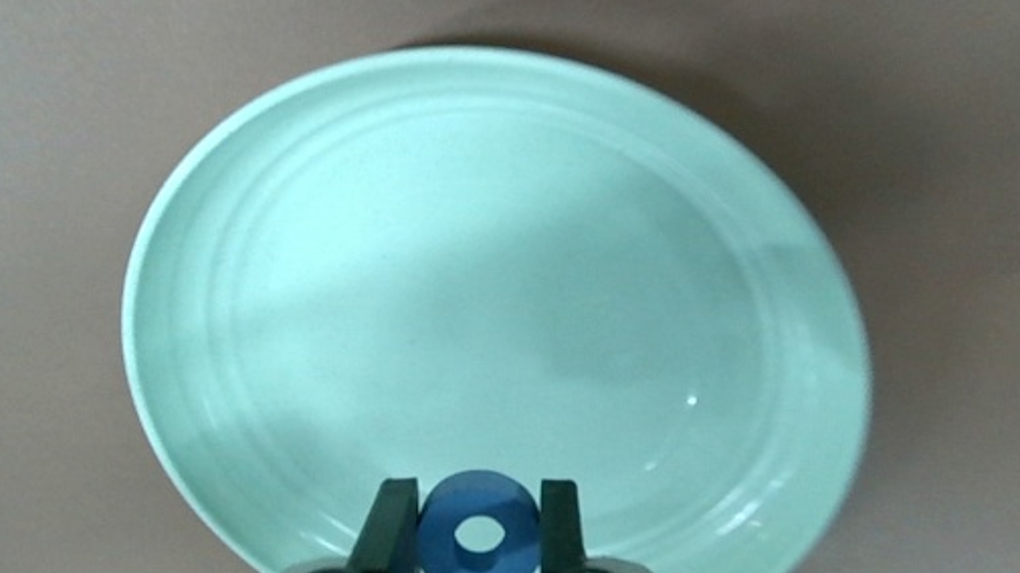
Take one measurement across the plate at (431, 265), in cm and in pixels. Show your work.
Real size ≈ 18.6 cm
Edge pixels: (124, 291), (865, 351)
Size in pixels = √((865 - 124)² + (351 - 291)²) = 743 px
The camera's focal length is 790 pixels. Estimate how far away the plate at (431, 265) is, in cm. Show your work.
Depth = focal length × real size / size in pixels = 790 × 18.6 / 743 = 19.8 cm
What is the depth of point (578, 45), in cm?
18.9
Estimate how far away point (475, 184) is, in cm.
20.3
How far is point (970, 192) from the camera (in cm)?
19.5
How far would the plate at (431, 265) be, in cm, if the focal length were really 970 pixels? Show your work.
Depth = focal length × real size / size in pixels = 970 × 18.6 / 743 = 24.3 cm
